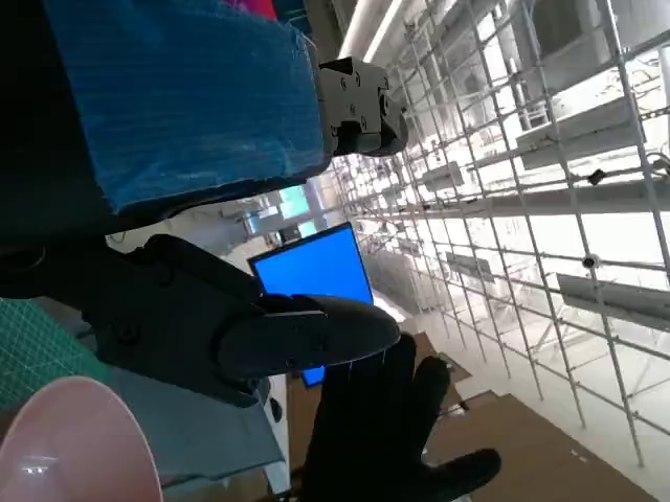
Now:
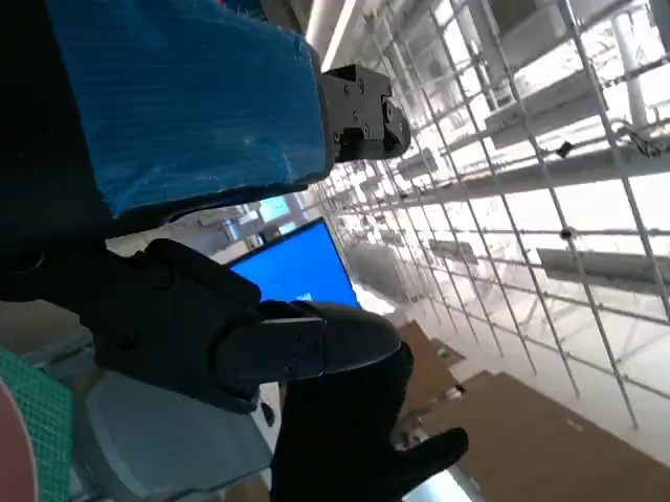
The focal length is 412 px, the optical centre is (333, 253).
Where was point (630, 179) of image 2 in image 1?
[662, 213]
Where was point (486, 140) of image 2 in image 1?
[516, 159]
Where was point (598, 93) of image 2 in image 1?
[637, 123]
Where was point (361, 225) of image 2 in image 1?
[380, 231]
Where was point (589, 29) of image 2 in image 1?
[635, 58]
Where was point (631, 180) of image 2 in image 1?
[663, 214]
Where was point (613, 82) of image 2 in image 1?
[654, 113]
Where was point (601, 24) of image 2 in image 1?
[647, 54]
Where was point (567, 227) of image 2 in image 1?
[591, 255]
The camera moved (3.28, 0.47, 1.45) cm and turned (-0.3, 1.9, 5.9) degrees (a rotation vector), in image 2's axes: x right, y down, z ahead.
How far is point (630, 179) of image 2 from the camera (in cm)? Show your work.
Same point in image 1: (662, 213)
Lens distortion: small
With the camera's turn undone = (662, 213) rotated by (0.3, -1.9, -5.9) degrees = (635, 180)
Shift in x = 635 - 630 = 5 px, too small to triangulate
Depth by eye ≈ 249.2 cm
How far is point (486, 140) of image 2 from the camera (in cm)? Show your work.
Same point in image 1: (516, 159)
Lens distortion: small
With the camera's turn undone = (516, 159) rotated by (0.3, -1.9, -5.9) degrees = (490, 141)
Shift in x = 490 - 486 = 4 px, too small to triangulate
Depth by eye ≈ 353.8 cm
